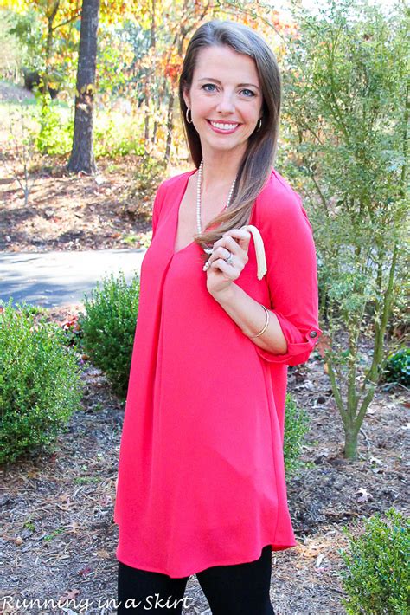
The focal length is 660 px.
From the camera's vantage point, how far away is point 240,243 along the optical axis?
62.4 inches

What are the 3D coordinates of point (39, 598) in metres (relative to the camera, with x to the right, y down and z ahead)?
(-0.69, 1.22, 2.79)

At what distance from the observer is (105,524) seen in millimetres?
3291

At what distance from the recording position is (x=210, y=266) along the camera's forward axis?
1.61m

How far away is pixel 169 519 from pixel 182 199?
2.95ft

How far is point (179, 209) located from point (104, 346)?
2.67 meters

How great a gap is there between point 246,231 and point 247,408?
0.44 meters

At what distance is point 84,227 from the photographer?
10.2 m

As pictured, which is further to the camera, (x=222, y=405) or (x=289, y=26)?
(x=289, y=26)

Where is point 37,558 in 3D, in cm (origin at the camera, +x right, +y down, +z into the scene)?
(-77, 114, 304)

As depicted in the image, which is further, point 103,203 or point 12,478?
point 103,203

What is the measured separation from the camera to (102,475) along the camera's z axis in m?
3.74

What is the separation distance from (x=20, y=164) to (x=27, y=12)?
6390 mm

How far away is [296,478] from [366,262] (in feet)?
4.00

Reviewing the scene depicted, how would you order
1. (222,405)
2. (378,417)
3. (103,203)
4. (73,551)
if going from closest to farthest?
1. (222,405)
2. (73,551)
3. (378,417)
4. (103,203)

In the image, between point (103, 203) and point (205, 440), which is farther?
point (103, 203)

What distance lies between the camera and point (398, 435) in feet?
13.8

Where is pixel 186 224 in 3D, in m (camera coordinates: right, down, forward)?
(-0.05, -0.23, 1.86)

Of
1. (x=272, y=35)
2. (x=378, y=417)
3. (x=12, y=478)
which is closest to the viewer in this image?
(x=12, y=478)

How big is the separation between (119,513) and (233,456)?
1.37 ft

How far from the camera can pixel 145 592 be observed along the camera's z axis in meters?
1.73

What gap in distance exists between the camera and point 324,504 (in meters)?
3.35

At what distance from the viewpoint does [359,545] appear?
2.07 m
